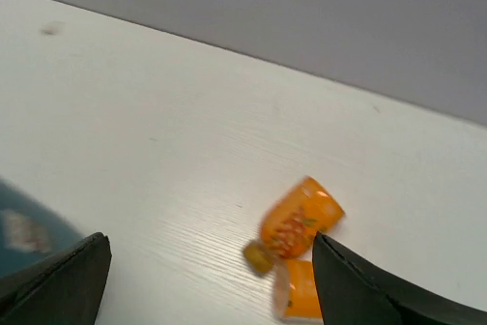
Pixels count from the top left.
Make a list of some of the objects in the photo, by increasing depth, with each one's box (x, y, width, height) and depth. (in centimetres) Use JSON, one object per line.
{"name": "orange plastic bottle", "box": [272, 259, 50, 61], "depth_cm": 37.4}
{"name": "orange plastic bottle", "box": [244, 177, 100, 98], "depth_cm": 40.7}

